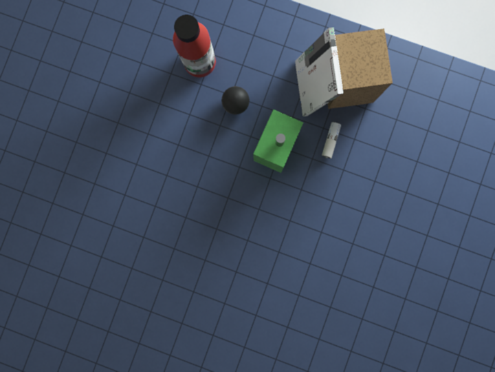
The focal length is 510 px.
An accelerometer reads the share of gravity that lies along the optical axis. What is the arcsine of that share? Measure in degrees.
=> 86
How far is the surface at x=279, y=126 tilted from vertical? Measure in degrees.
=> 90
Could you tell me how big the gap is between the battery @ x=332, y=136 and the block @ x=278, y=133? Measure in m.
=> 0.040
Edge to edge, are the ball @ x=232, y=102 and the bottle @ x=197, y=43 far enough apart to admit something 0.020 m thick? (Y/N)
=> Y
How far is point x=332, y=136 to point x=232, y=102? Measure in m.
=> 0.149
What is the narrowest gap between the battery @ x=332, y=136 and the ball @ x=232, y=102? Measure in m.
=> 0.121
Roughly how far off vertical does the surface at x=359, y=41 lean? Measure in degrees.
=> 90
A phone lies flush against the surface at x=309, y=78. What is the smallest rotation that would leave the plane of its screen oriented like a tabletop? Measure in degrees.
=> 74
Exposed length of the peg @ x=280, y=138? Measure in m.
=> 0.033
